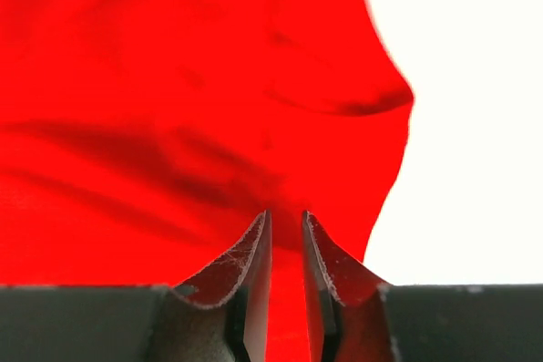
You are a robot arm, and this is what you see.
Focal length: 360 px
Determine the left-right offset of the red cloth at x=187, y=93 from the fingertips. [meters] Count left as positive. 0.053
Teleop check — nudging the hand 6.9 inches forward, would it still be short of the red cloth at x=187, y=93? No.
